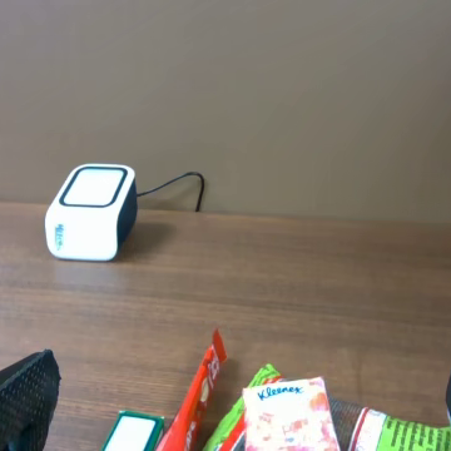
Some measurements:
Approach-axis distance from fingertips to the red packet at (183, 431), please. Looks like 10.2 centimeters.
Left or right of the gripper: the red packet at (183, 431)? Looks like left.
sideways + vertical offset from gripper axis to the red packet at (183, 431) Go 4.4 centimeters to the left and 14.9 centimeters down.
